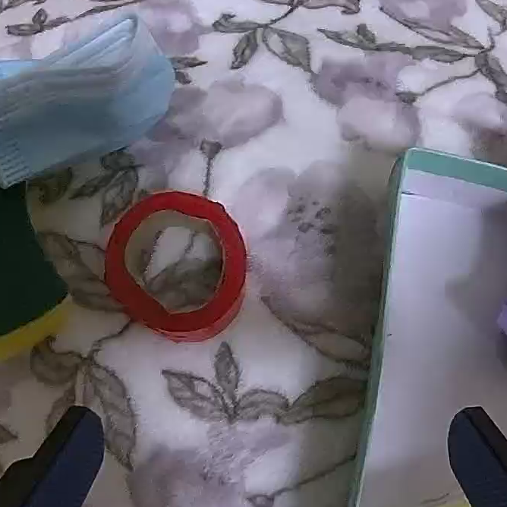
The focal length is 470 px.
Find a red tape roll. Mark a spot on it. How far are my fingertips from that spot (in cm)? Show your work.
Where the fingertips would meet: pixel (271, 405), depth ≈ 13.1 cm
Red tape roll: pixel (184, 326), depth ≈ 16.1 cm
Ahead = object depth − fingertip depth = 16.1 − 13.1 = 3.0 cm
Right of the fingertips ≈ -3.1 cm
Down from the fingertips ≈ -2.0 cm
Total distance = √(ahead² + right² + down²) = √(3.0² + (-3.1)² + (-2.0)²) = 4.8 cm
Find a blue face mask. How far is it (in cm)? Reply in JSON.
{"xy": [78, 104], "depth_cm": 14.9}
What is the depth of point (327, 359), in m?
0.172
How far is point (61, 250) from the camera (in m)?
0.186
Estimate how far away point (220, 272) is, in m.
0.183
